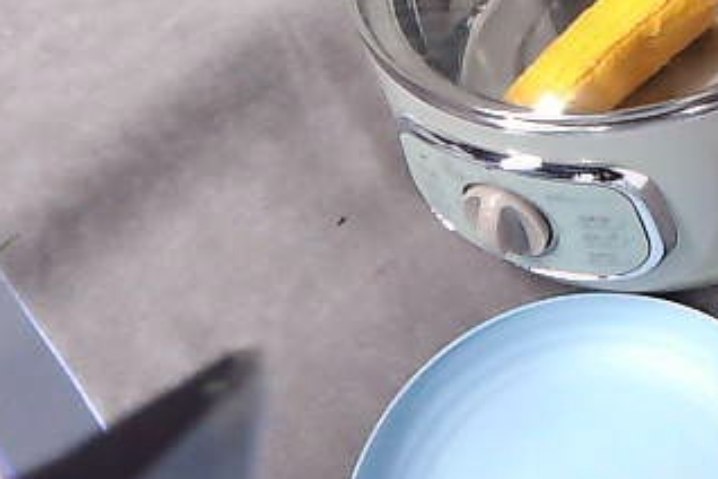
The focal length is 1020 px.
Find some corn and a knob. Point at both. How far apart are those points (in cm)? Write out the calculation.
Corn: at (662, 5), depth ≈ 45.4 cm
Knob: at (509, 222), depth ≈ 39.9 cm
Offset across the image ≈ 11.7 cm
Depth offset = 45.4 − 39.9 = 5.5 cm
Straight-line distance = √(offset across the image² + depth offset²) = √(11.7² + 5.5²) = 12.9 cm
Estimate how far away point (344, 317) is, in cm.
50.2
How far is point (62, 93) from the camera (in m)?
0.657
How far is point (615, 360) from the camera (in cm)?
44.2
